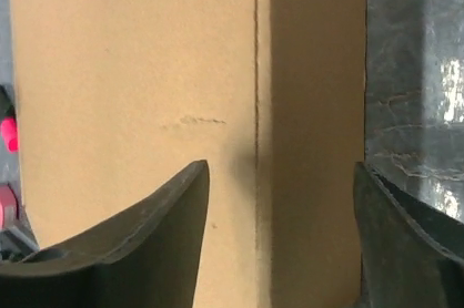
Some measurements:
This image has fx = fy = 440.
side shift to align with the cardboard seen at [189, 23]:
35 mm to the left.
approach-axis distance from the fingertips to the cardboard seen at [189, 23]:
52 mm.
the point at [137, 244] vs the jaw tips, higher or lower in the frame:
Lower.
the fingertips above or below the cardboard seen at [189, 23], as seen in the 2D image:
Below.
